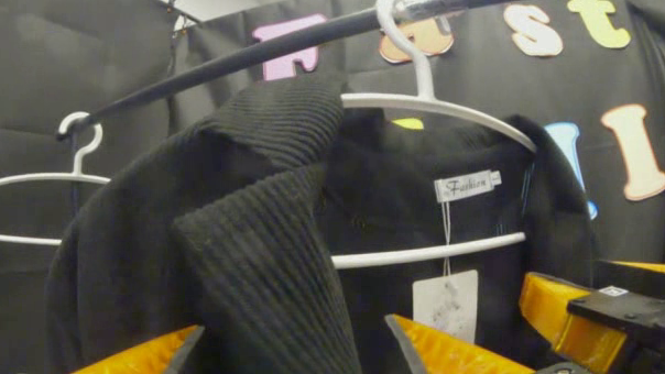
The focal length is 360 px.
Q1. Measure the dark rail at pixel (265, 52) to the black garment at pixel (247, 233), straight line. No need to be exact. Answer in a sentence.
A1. The black garment at pixel (247, 233) lies at a distance from the dark rail at pixel (265, 52) of about 24 cm.

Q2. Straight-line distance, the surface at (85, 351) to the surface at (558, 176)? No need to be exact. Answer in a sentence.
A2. Between the surface at (85, 351) and the surface at (558, 176), the distance is 35 cm.

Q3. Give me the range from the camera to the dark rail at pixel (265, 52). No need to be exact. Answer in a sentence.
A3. Measured from the camera, the dark rail at pixel (265, 52) is 29 cm away.

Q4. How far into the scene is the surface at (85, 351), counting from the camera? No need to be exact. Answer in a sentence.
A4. In this image, the depth of the surface at (85, 351) is roughly 12 cm.

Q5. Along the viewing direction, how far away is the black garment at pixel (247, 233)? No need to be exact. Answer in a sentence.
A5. The camera is separated from the black garment at pixel (247, 233) by 11 cm.

